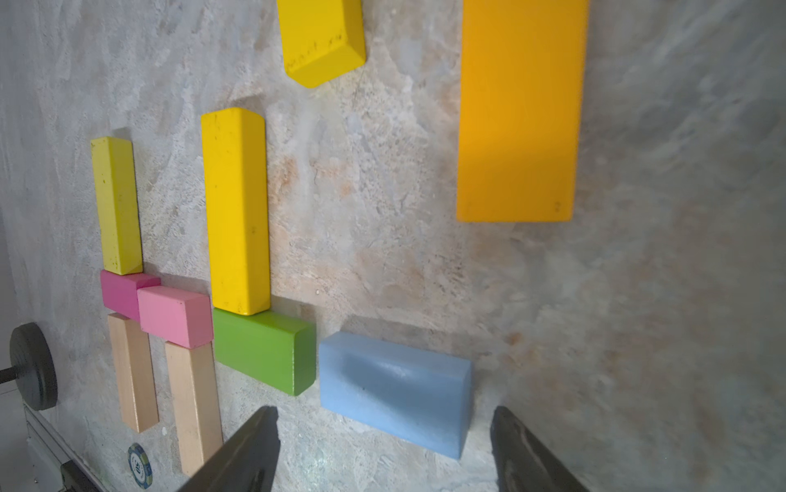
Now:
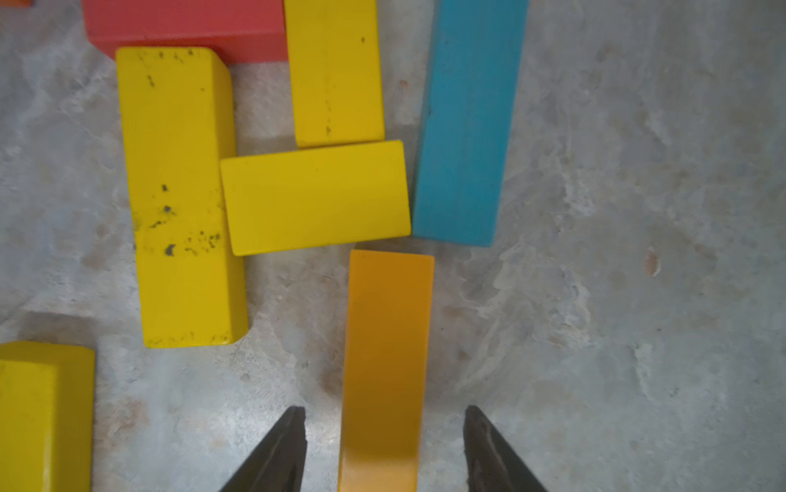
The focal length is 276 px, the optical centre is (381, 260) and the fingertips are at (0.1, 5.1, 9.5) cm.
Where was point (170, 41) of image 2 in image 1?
out of view
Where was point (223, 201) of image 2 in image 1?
out of view
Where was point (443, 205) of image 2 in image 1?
out of view
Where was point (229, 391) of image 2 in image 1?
[353, 135]
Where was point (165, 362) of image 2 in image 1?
[306, 118]
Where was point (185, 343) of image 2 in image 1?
[311, 57]
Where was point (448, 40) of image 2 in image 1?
out of view
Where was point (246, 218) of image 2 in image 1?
out of view
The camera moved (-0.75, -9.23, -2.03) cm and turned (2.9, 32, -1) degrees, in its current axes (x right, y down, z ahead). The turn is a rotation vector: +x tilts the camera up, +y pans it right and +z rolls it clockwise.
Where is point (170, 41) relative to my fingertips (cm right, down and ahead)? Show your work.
Match in image 1: out of view, so can't triangulate
Estimated depth ~ 9.1 cm
Right of the camera ~ -7.0 cm
Down from the camera ~ -6.8 cm
From the fingertips = (right, down, depth) - fingertips = (-7.0, -6.8, 9.1) - (0.1, 5.1, 9.5) = (-7.1, -11.9, -0.4) cm
Is that point where the fingertips would close? no
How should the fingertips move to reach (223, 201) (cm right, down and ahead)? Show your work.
Match in image 1: out of view, so can't triangulate
Estimated depth ~ 9.5 cm
Right of the camera = (x - centre x) * depth / focal length = (223 - 381) * 9.5 / 276 = -5.4 cm
Down from the camera = (y - centre y) * depth / focal length = (201 - 260) * 9.5 / 276 = -2.0 cm
From the fingertips = (right, down, depth) - fingertips = (-5.4, -2.0, 9.5) - (0.1, 5.1, 9.5) = (-5.5, -7.1, 0.0) cm
Is that point where the fingertips would close? no
